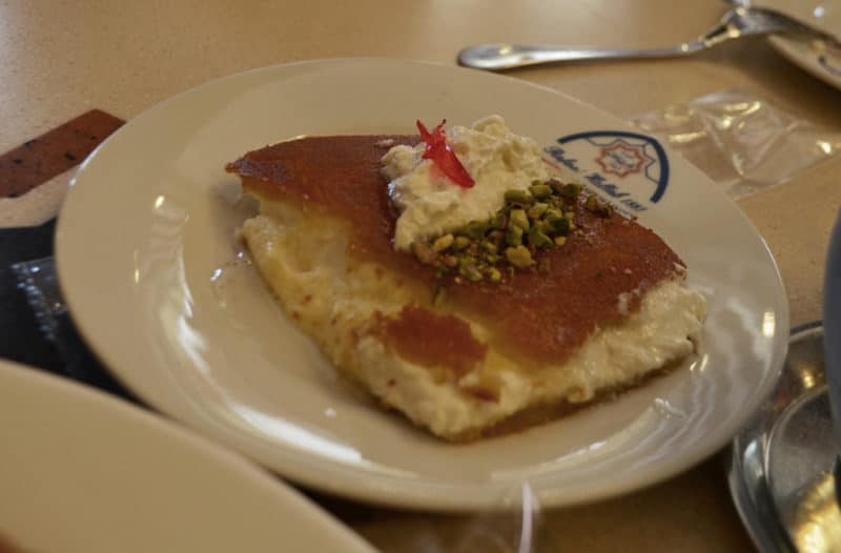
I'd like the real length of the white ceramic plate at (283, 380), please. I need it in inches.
7.4 in
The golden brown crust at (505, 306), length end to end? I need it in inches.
4.5 in
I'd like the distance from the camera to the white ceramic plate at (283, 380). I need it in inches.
11.3 in
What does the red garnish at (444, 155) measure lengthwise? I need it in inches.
0.9 in
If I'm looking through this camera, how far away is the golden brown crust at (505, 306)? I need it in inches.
11.7 in
